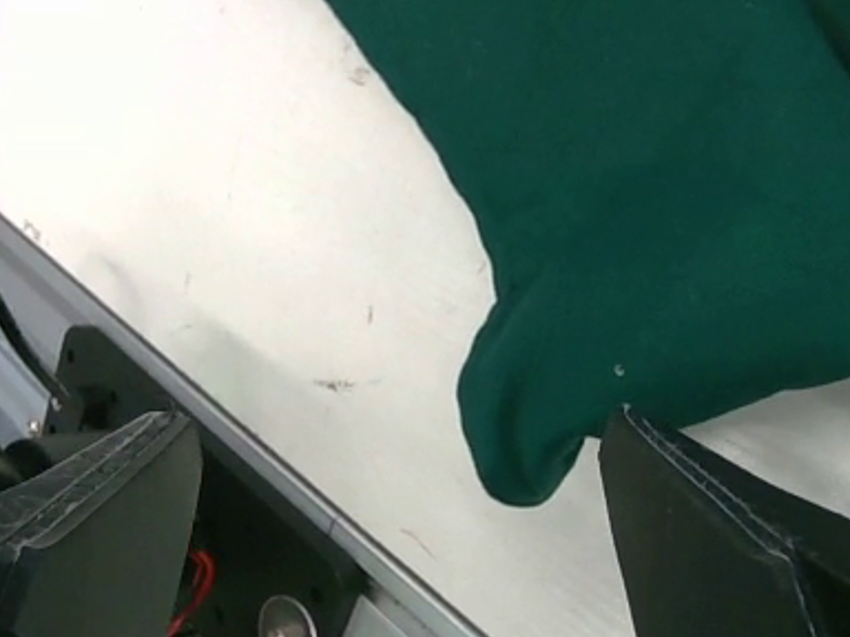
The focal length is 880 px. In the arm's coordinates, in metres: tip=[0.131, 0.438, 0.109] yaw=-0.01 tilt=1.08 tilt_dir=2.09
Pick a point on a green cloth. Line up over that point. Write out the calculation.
Green cloth: pixel (727, 47)
Where the gripper would land: (540, 404)
Offset right in the image: about 0.027 m
Offset up in the image: about 0.077 m
Image right, in the arm's axes = (cos(yaw), sin(yaw)) = (cos(-0.01), sin(-0.01)) = (1.000, -0.010)
Image up, in the arm's axes = (-sin(yaw), cos(yaw)) = (0.010, 1.000)
Move = offset right * image right + offset up * image up = 0.027 * (1.000, -0.010) + 0.077 * (0.010, 1.000) = (0.028, 0.077) m
Target = tip + move = (0.131, 0.438) + (0.028, 0.077) = (0.159, 0.515) m
Length of the move = sqrt(0.028^2 + 0.077^2) = 0.082 m
Lined up already (within 0.02 m)? 0.082 >= 0.02, so no
